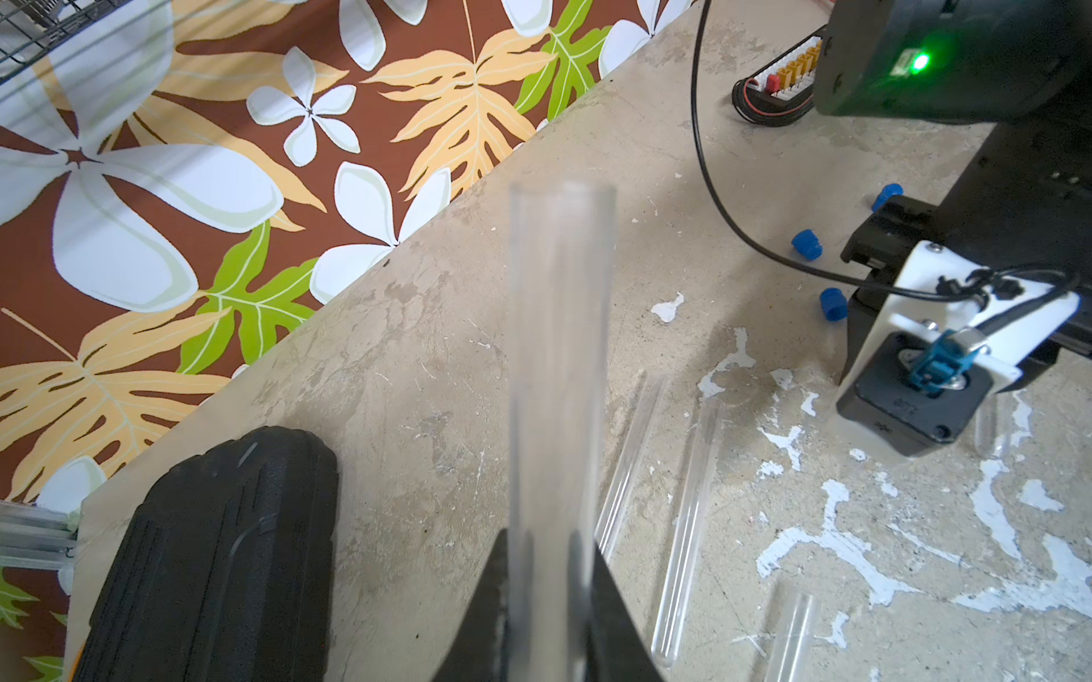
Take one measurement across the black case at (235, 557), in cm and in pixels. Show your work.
Physical span ≈ 14.8 cm
Opposite edges: (118, 550), (331, 564)
Span in pixels = √((331 − 118)² + (564 − 550)²) = 213 px
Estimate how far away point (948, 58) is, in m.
0.120
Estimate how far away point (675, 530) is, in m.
0.244
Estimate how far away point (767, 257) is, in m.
0.326
